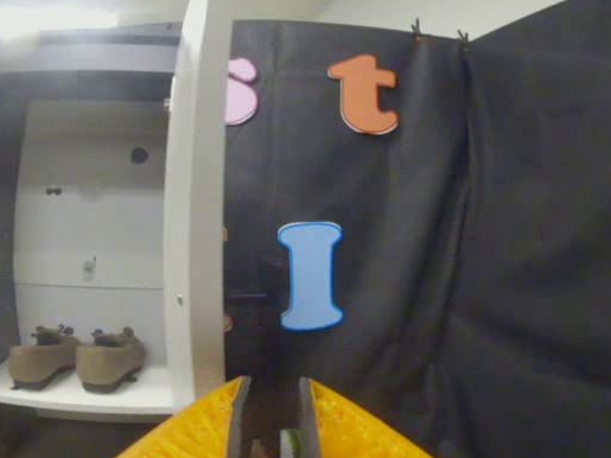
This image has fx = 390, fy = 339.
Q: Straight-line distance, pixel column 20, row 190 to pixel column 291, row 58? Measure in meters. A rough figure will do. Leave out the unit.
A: 0.76
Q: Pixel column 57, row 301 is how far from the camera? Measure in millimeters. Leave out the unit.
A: 658
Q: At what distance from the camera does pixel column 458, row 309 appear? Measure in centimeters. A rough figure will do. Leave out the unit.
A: 90
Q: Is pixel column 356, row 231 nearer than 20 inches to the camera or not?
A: No
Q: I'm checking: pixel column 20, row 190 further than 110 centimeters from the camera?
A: No
